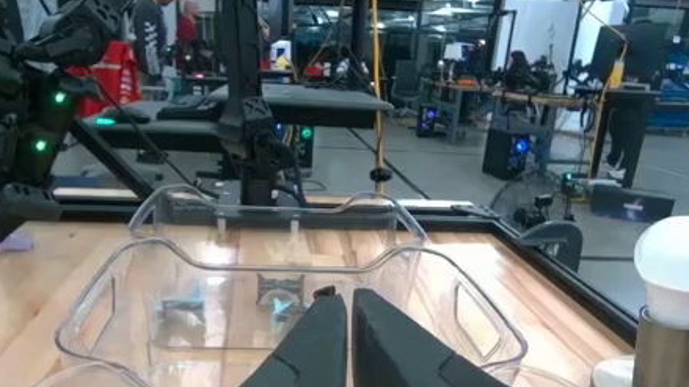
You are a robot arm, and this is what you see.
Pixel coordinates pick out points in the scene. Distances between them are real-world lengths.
- point-to-point distance the spot at (286, 97)–the spot at (642, 77): 11 ft
- point-to-point distance the spot at (551, 169)–the spot at (148, 85): 9 ft
- point-to-point distance the spot at (132, 60)–the spot at (102, 296): 11 ft
- estimated depth of the spot at (551, 169): 12 ft
- sensor-to-spot at (286, 97) distance: 4 ft
- the spot at (132, 60) depth from viewpoint: 11 ft
- deeper object, the spot at (642, 77) vs the spot at (102, 296): The spot at (642, 77)
